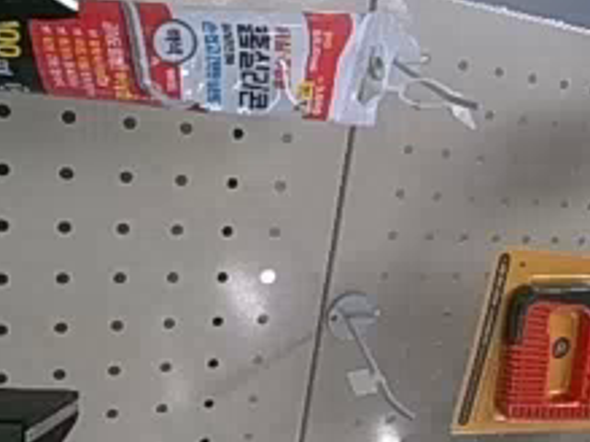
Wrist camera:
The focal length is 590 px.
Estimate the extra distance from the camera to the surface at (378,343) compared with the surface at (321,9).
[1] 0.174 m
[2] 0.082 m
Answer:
[2]
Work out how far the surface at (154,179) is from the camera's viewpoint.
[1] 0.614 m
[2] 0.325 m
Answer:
[2]
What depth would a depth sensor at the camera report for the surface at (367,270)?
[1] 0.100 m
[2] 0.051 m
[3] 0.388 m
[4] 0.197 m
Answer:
[3]
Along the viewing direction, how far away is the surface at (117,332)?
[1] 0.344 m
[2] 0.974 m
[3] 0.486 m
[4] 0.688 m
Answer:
[1]
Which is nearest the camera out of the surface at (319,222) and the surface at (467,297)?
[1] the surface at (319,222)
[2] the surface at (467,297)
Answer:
[1]
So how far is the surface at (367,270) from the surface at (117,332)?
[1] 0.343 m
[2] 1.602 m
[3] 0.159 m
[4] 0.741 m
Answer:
[3]
